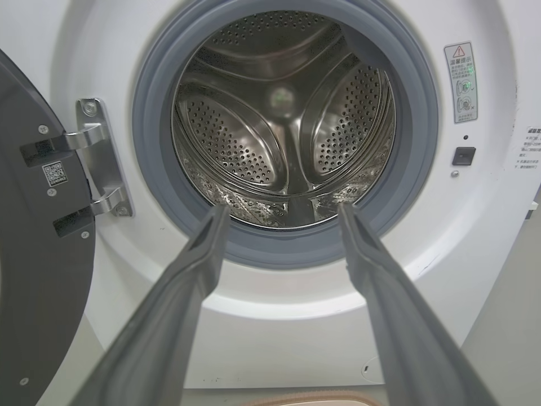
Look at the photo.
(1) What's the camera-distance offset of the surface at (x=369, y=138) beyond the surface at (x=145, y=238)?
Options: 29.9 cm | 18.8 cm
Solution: 29.9 cm
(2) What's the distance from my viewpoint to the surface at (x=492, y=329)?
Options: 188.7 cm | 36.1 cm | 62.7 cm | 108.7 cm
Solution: 62.7 cm
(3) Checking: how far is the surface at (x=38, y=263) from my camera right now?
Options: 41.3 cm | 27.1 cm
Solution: 27.1 cm
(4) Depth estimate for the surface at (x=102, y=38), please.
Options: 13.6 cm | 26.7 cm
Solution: 26.7 cm
